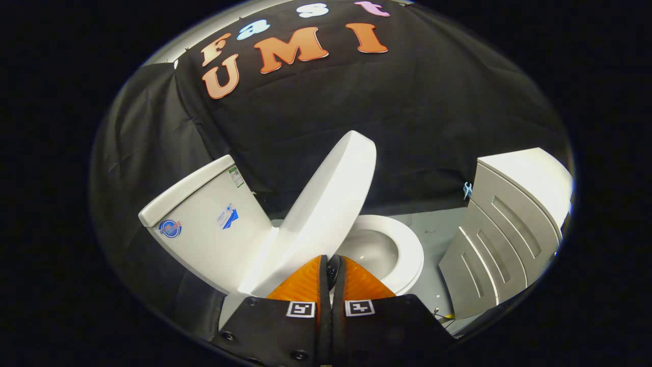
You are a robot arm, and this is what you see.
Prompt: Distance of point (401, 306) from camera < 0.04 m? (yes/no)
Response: no

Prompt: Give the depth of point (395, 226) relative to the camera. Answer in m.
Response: 0.426 m

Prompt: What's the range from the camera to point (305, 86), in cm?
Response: 75.8 cm

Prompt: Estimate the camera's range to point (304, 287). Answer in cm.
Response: 9.1 cm

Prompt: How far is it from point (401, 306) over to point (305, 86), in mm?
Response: 1026 mm

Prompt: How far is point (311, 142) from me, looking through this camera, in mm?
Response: 975 mm

